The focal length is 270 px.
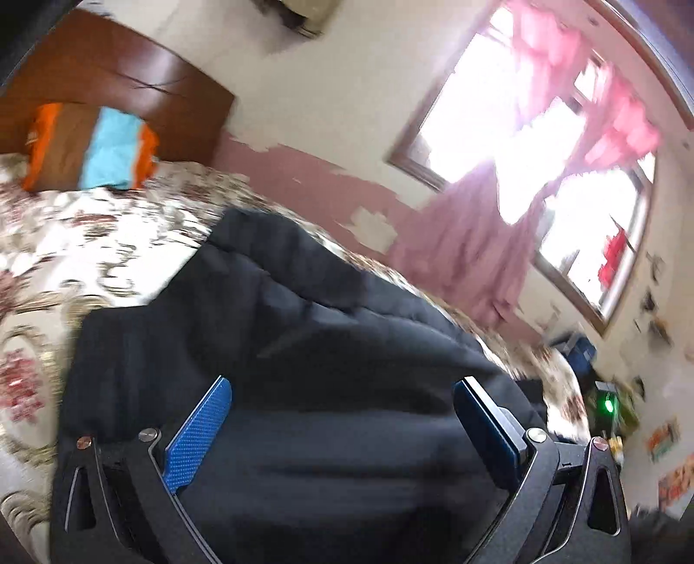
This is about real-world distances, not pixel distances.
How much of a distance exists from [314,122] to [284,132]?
158 millimetres

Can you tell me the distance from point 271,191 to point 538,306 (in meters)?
1.509

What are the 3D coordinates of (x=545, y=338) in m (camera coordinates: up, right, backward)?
(-0.204, 1.143, -1.185)

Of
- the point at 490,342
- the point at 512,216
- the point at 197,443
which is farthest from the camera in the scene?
the point at 512,216

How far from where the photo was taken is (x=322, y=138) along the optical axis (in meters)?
1.107

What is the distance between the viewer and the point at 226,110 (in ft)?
3.291

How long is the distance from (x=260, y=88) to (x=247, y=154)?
1.319 feet

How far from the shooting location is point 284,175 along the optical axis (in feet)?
3.857

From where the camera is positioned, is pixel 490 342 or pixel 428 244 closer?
pixel 490 342

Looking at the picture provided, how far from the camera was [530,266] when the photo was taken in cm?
111.3

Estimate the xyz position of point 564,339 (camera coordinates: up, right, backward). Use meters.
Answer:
(-0.206, 1.234, -1.097)

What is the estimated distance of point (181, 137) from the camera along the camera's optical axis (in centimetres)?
83.4

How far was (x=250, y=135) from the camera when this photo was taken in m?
1.129

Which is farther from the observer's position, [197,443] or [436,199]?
[436,199]

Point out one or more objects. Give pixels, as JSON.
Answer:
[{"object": "window", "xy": [507, 126]}]

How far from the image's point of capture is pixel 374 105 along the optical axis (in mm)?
1029

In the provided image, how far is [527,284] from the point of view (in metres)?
1.136

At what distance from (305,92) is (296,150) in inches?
13.41
